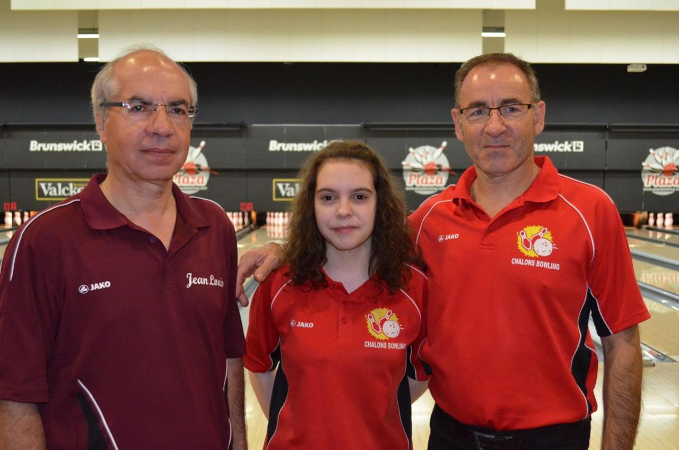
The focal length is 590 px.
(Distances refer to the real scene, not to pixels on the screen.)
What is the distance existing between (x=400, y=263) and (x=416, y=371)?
1.04 ft

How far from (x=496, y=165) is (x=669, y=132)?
821 centimetres

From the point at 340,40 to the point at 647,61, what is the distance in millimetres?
3899

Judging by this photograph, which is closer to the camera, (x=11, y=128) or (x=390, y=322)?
(x=390, y=322)

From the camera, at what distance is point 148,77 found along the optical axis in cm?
130

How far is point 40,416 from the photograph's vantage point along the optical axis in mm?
1204

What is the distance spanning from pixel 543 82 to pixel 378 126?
267cm

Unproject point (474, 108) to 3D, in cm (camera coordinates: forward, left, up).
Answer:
(159, -36, 31)

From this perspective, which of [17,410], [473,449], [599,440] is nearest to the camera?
[17,410]

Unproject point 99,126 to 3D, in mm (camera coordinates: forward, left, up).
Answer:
(1341, 541, 223)

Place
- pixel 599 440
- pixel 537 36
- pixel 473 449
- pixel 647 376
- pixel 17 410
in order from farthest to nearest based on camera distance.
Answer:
1. pixel 537 36
2. pixel 647 376
3. pixel 599 440
4. pixel 473 449
5. pixel 17 410

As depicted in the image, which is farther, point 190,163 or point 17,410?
point 190,163

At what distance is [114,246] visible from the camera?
1249mm

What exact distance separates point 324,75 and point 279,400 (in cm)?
793

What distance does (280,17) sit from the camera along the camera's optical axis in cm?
746

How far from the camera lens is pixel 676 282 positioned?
5039 millimetres

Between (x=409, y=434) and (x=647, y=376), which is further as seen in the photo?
(x=647, y=376)

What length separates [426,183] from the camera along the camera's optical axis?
8547 mm

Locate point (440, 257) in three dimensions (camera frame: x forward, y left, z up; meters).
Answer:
(1.59, -0.27, -0.09)

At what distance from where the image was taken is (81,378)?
121 cm

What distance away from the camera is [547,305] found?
1476 millimetres

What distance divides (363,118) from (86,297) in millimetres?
8027

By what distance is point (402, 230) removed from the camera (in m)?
1.62
